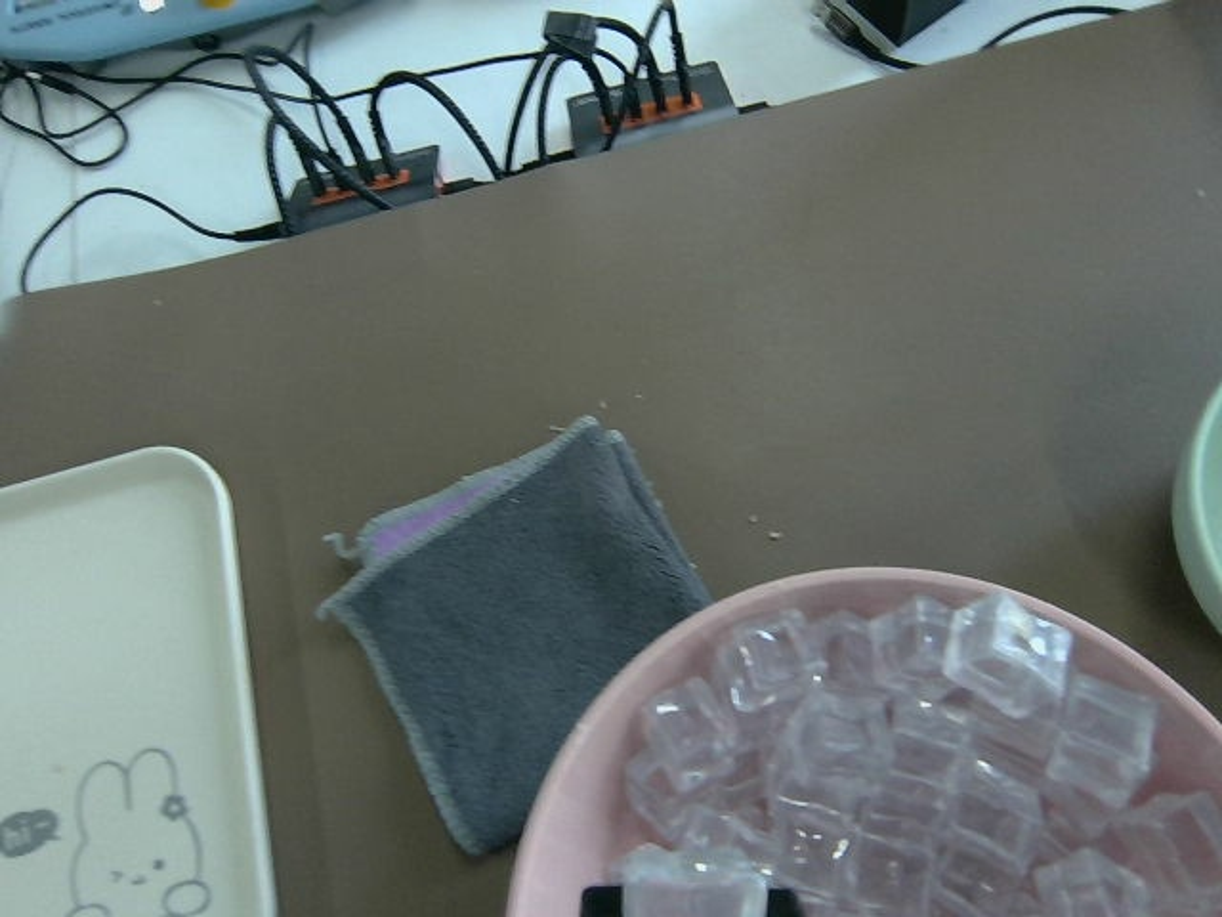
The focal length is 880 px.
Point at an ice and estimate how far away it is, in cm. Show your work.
Position in the image: (1007, 654)
Edges: (982, 697), (1032, 613)
Size in pixels = √((1032 - 982)² + (697 - 613)²) = 98 px
Actual size ≈ 2.8 cm
Depth = focal length × actual size / size in pixels = 880 × 2.8 / 98 = 25.1 cm
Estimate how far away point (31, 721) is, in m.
0.384
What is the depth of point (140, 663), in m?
0.385
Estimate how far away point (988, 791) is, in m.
0.253
